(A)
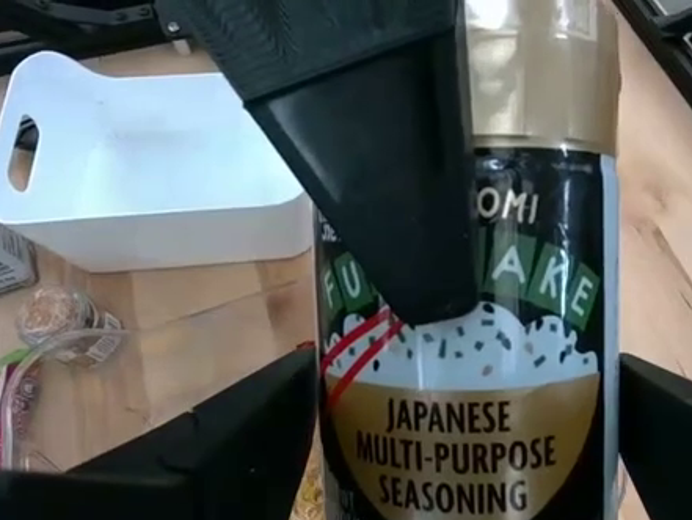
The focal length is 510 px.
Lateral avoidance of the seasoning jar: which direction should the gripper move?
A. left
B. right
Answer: B. right
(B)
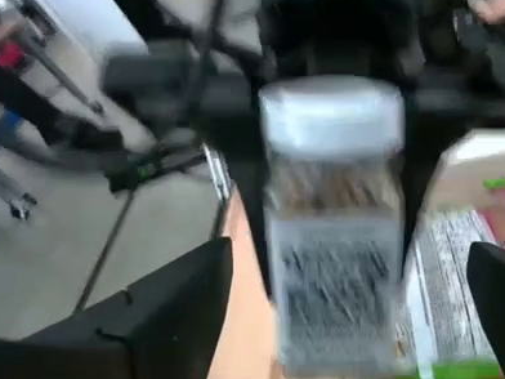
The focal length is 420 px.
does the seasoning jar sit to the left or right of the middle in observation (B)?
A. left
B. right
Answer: B. right
